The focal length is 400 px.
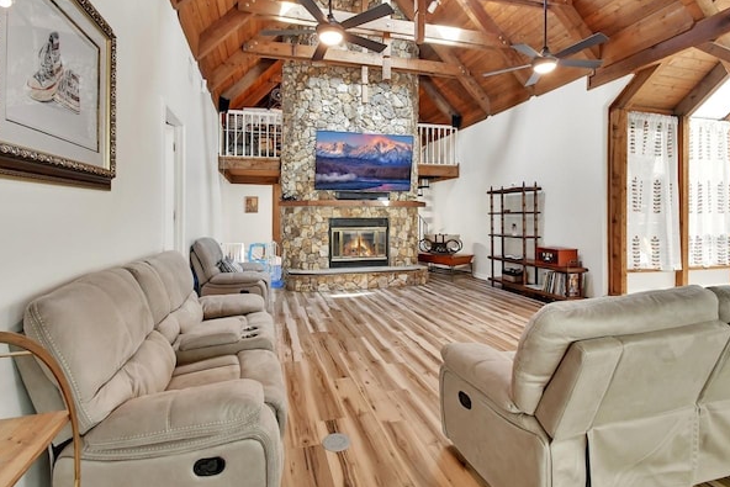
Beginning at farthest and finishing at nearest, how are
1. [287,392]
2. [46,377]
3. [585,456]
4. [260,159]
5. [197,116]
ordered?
[260,159]
[197,116]
[287,392]
[585,456]
[46,377]

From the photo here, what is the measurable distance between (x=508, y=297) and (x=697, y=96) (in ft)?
12.1

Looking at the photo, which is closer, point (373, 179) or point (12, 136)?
point (12, 136)

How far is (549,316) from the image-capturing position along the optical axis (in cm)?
140

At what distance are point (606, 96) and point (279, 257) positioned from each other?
6160 mm

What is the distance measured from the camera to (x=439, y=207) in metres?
10.0

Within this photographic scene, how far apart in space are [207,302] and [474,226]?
20.5ft

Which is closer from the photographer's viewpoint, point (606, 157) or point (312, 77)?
point (606, 157)

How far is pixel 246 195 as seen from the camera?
9.81m

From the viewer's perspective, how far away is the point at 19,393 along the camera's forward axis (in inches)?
54.4

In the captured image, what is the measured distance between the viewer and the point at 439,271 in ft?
29.3

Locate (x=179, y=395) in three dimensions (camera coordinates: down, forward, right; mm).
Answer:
(549, 1449, -672)

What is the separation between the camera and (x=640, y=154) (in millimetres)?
5394

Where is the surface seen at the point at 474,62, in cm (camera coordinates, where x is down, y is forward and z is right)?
(-341, 743, 206)

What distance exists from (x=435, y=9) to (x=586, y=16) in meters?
2.79

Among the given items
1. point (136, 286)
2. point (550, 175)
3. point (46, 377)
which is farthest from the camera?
point (550, 175)

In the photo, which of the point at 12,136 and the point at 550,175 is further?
the point at 550,175

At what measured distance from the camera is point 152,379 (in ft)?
5.62

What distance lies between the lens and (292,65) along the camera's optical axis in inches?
278

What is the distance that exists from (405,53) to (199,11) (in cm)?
413

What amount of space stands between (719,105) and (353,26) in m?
5.22

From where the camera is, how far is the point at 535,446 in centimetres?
149

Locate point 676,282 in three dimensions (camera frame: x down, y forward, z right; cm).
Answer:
(56, 567, 446)
